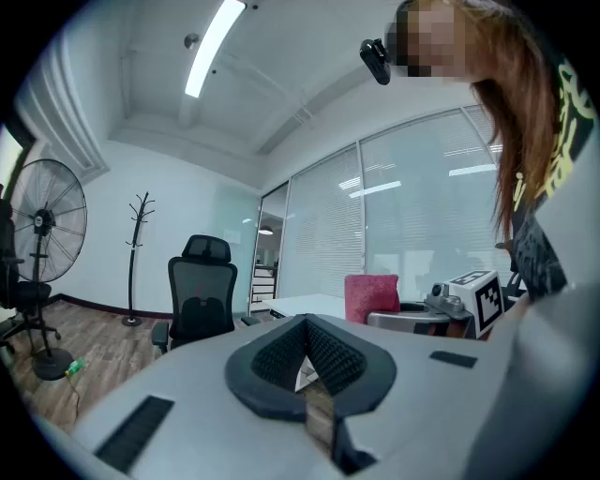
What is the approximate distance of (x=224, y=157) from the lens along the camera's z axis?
229.9 centimetres

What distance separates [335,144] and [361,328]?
1964mm

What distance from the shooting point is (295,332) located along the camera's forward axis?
8.9cm

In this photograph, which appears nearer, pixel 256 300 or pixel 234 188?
pixel 234 188

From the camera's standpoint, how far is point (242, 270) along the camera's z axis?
2364 mm

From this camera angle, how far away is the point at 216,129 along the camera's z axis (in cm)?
216.0

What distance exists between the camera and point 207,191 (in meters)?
2.055

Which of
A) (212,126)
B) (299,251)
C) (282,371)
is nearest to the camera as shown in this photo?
(282,371)

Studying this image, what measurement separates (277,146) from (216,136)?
4.217 ft

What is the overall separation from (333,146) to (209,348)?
78.62 inches

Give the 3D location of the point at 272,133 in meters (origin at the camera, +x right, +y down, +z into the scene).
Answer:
(-0.554, -2.069, 2.275)

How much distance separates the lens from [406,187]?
35.77 inches

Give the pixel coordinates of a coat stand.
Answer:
[132,272]

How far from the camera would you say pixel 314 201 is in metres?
1.623

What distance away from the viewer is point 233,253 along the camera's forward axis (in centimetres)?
228.9

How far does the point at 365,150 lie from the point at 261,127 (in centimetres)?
217.0

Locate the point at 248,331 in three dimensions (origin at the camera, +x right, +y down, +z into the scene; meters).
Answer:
(-0.034, 0.058, 0.081)

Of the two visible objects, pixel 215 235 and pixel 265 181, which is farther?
pixel 265 181
